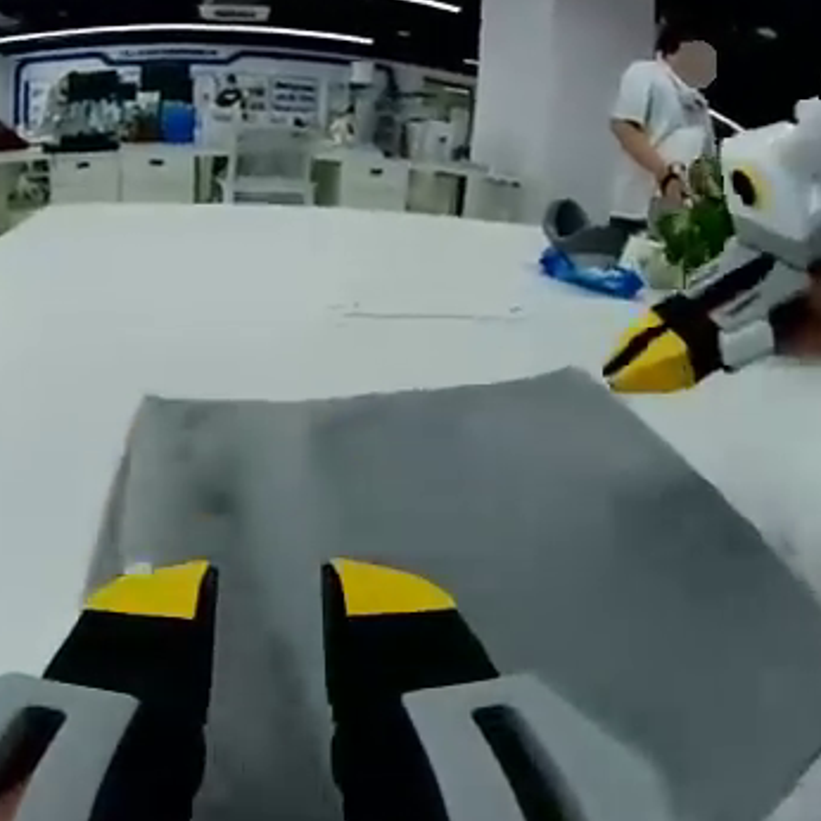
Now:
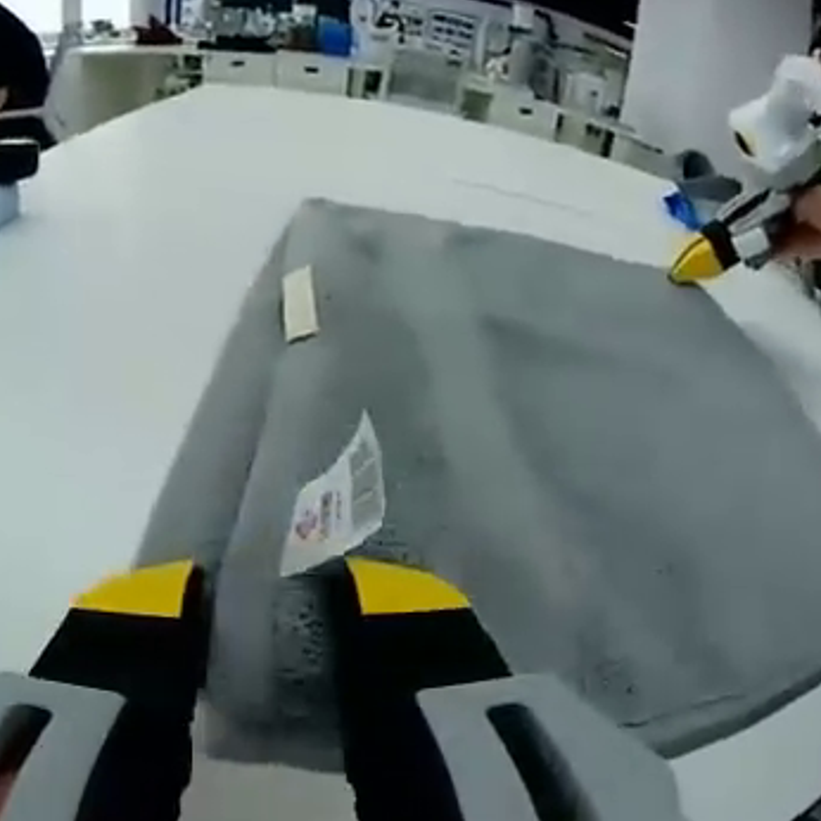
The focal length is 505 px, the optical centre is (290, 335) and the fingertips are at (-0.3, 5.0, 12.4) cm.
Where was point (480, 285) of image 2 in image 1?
[353, 484]
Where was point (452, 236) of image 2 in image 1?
[318, 425]
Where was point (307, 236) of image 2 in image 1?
[148, 472]
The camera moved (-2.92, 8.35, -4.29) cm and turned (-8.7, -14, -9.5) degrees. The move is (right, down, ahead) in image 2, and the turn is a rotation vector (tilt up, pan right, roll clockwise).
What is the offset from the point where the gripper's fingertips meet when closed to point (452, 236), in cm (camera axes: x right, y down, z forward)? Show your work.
In image 1: (318, 425)
Lens distortion: small
Corrected for the turn = (318, 425) rotated by (8.7, 14, 9.5) degrees = (435, 363)
Parallax in y = 363 - 236 = 127 px
Pixels from centre = 363 - 335 = 28 px
Depth = (focal length * move down - pixels from centre * move ahead) / parallax = (505 * 8.35 - 28 * (-4.29)) / 127 = (4216.75 - (-120.12)) / 127 = 4336.87 / 127 = 34.1 cm
Right of the camera ≈ 11.5 cm
Down from the camera ≈ -7.1 cm
Offset = (right, down, depth) - fingertips = (11.5, -7.1, 34.1) - (-0.3, 5.0, 12.4) = (11.8, -12.1, 21.7) cm
If I closed now, would that point be between the fingertips? no
